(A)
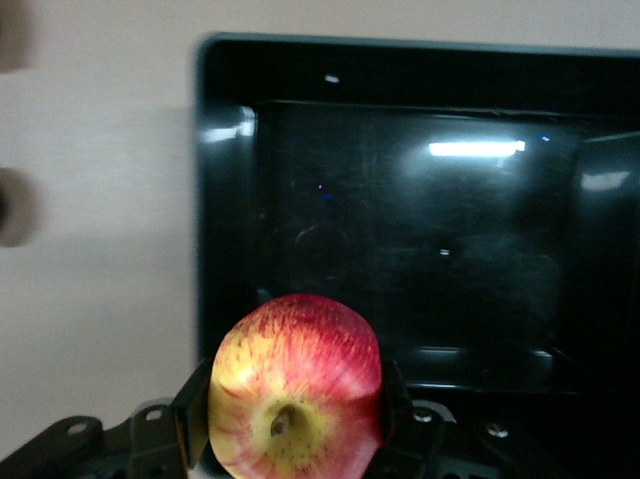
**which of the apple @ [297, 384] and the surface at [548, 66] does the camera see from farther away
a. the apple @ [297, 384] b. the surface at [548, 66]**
b

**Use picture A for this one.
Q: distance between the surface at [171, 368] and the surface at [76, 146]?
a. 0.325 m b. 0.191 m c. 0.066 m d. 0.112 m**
b

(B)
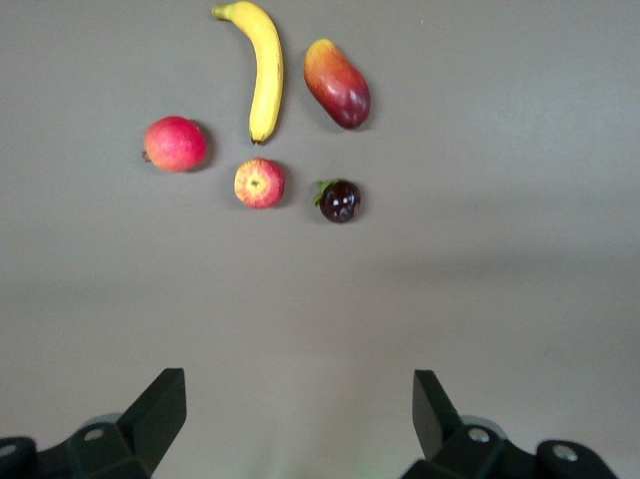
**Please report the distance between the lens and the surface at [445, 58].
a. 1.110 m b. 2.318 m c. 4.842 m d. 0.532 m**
d

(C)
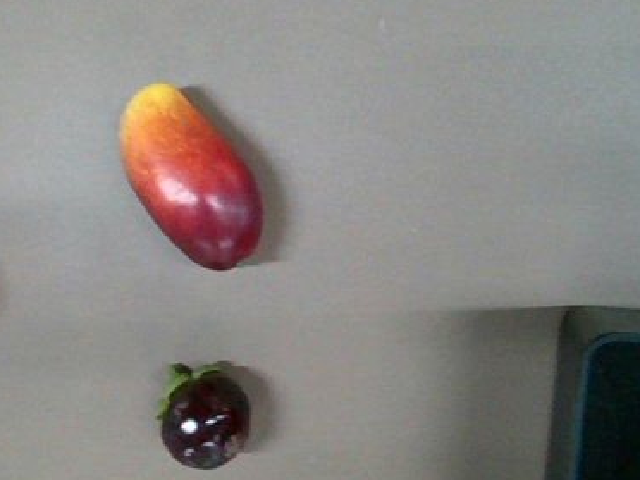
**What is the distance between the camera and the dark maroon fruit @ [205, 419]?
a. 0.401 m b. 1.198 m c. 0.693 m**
a

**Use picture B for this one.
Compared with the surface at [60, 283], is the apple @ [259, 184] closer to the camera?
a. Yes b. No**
a

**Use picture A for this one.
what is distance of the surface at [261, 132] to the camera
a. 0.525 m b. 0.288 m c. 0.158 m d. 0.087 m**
b

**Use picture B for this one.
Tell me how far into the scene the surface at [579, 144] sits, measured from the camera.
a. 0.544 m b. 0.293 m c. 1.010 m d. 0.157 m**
a

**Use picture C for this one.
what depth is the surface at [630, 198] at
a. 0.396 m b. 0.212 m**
a

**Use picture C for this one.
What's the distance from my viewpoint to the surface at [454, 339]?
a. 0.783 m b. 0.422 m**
b

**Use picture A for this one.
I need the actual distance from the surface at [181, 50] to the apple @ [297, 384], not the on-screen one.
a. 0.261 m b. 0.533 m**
a

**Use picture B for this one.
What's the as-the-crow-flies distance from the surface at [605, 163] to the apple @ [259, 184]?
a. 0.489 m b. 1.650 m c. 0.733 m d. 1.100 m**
a

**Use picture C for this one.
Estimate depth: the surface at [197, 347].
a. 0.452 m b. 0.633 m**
a

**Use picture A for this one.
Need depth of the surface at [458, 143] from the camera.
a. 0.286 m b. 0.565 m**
a

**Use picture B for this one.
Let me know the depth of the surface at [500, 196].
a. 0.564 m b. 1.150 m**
a

